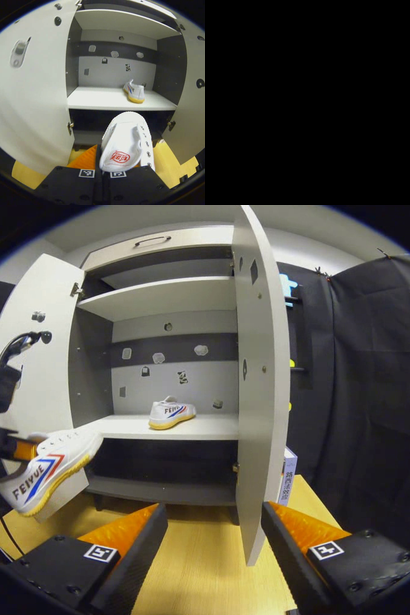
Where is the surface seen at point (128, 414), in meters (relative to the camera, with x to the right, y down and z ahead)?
(-0.301, 0.019, 0.721)

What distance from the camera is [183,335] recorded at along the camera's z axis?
2.206 feet

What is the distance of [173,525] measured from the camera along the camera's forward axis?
486 mm

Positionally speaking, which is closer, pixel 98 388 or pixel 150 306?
pixel 150 306

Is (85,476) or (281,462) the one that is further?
(85,476)

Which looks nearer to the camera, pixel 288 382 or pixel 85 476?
pixel 288 382

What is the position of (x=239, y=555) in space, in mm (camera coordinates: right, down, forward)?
(84, 418, 353)

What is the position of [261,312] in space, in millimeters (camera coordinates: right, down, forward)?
(64, -130, 192)

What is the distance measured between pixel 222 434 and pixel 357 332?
93.3 centimetres

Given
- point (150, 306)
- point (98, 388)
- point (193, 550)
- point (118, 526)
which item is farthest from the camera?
point (98, 388)

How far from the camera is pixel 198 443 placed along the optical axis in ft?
2.381

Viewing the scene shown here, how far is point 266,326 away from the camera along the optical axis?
0.181 m

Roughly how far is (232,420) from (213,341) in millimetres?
336

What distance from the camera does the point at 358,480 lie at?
0.690m

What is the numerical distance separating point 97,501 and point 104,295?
0.749 meters

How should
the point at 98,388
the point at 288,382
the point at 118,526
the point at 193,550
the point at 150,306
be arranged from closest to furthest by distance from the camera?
1. the point at 118,526
2. the point at 288,382
3. the point at 193,550
4. the point at 150,306
5. the point at 98,388

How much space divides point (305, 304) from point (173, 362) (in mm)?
830

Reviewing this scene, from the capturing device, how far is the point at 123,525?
98 millimetres

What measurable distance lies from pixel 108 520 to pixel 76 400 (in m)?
0.451

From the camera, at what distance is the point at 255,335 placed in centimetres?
23.6

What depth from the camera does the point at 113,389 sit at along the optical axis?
72.8cm

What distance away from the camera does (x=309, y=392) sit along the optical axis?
35.94 inches

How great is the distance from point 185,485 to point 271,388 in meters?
0.456
